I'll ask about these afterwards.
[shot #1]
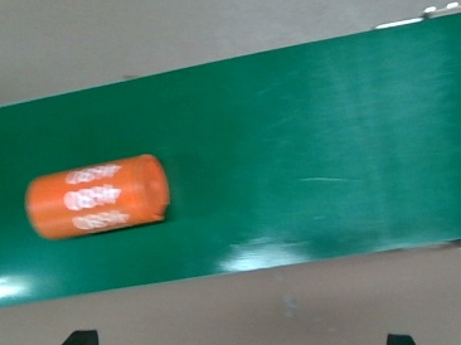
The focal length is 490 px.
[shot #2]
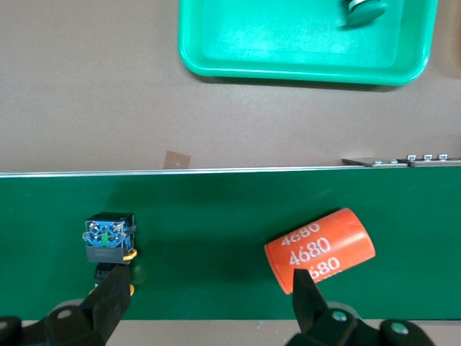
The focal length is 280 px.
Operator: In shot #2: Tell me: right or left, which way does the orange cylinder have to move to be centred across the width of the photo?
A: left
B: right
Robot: A: left
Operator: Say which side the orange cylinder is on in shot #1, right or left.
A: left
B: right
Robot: A: left
